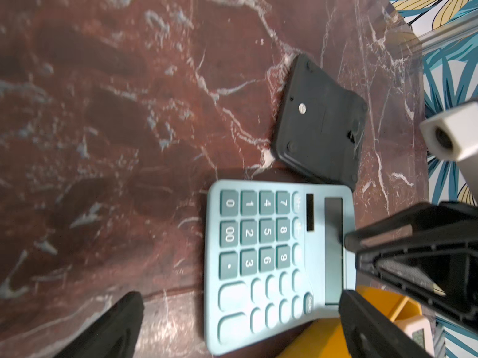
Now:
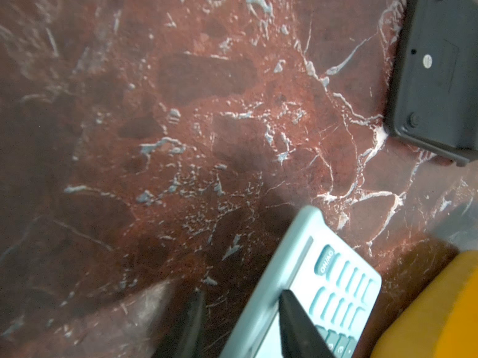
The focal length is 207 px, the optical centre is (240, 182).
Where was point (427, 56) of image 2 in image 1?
[302, 105]
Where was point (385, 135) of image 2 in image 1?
[272, 158]
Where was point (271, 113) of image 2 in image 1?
[157, 103]
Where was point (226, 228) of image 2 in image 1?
[83, 193]
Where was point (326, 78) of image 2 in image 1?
[216, 95]
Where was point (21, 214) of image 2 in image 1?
out of view
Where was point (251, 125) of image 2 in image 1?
[133, 105]
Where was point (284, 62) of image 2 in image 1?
[175, 69]
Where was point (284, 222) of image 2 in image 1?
[157, 206]
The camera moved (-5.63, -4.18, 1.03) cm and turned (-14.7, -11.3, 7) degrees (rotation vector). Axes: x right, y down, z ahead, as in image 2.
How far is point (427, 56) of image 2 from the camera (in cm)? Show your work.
In image 1: (302, 105)
Lens distortion: small, but non-square pixels can throw off triangulation
Depth ≈ 16.1 cm
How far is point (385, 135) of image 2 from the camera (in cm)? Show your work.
In image 1: (272, 158)
Lens distortion: small
Corrected for the turn = (272, 158) rotated by (14.7, 11.3, -7) degrees = (313, 91)
Parallax in x = 313 − 385 = -72 px
Pixels from centre = 313 − 240 = 73 px
Depth = (focal length × move right − pixels from centre × move ahead) ÷ parallax = (207 × (-5.63) − 73 × 1.03) ÷ (-72) = (-1165.41 − 75.19) ÷ (-72) = -1240.6 ÷ (-72) = 17.2 cm
